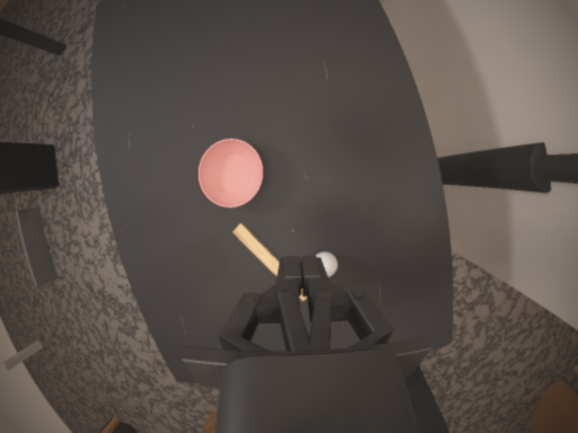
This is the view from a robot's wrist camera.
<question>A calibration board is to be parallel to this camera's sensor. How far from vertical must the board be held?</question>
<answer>about 80 degrees</answer>
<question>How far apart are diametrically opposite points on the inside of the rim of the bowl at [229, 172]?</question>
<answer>about 3 inches</answer>
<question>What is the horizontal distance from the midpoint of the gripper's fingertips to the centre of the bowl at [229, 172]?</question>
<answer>about 5 inches</answer>
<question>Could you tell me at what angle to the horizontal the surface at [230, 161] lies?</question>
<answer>about 1 degree</answer>
